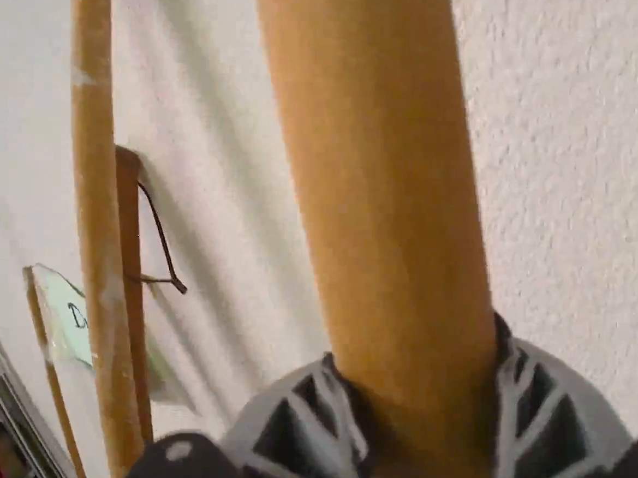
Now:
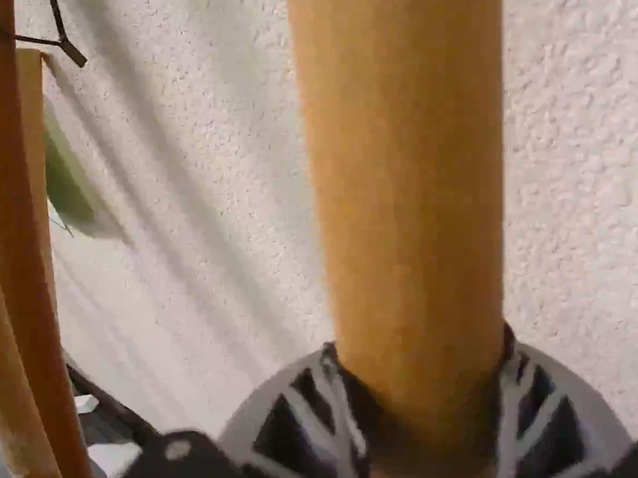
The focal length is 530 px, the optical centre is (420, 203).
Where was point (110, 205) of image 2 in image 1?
[184, 382]
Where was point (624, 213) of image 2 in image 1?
hidden
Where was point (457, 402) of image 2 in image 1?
on the gripper
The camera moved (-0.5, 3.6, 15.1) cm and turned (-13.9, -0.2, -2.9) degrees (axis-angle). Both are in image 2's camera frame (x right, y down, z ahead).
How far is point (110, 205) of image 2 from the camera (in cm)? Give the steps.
In image 1: (184, 382)
Lens distortion: too large to triangulate
Depth by eye ≈ 39.3 cm
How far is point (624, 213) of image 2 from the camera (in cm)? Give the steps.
In image 1: hidden, so can't triangulate
Depth by eye ≈ 16.9 cm
